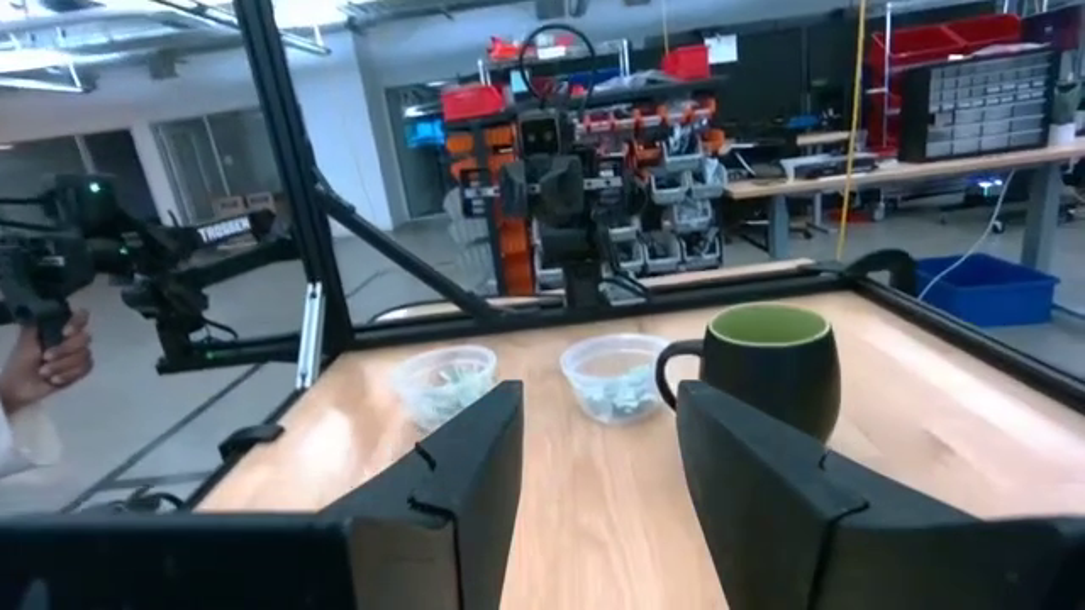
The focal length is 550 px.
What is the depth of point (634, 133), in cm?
211.3
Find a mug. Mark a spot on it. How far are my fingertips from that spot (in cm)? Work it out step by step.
Where the fingertips would meet: at (598, 401), depth ≈ 10.9 cm
Mug: at (767, 348), depth ≈ 37.0 cm
Forward = object depth − fingertip depth = 37.0 − 10.9 = 26.1 cm
Right of the fingertips ≈ 13.9 cm
Down from the fingertips ≈ 0.9 cm
Straight-line distance = √(forward² + right² + down²) = √(26.1² + 13.9² + 0.9²) = 29.6 cm
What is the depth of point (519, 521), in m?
0.39
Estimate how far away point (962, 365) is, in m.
0.51
